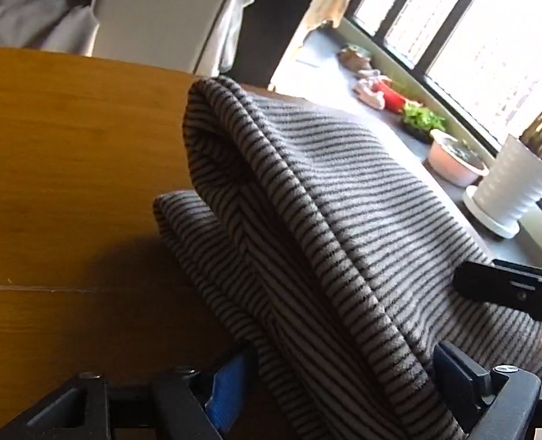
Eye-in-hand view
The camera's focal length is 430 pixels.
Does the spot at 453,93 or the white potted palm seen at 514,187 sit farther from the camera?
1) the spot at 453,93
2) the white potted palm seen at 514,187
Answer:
1
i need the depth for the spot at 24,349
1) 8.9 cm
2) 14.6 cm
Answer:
2
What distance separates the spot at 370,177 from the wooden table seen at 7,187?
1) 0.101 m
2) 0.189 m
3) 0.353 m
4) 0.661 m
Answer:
2
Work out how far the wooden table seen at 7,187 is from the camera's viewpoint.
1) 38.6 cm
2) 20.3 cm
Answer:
2
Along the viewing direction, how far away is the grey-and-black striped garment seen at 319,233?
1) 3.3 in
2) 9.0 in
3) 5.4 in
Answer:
3
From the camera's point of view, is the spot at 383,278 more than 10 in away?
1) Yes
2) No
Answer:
2
